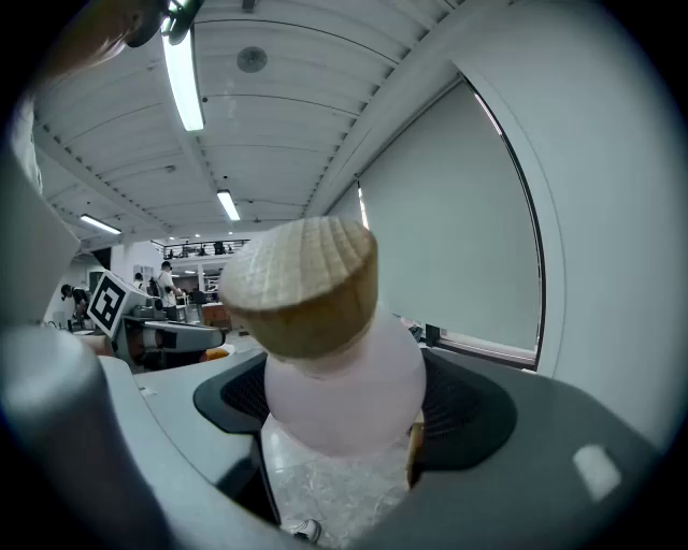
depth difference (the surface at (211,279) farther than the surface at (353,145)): 11ft
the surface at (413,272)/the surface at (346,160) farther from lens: the surface at (346,160)
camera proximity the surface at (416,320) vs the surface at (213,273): the surface at (416,320)
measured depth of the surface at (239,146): 5ft
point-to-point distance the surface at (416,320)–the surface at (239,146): 10ft
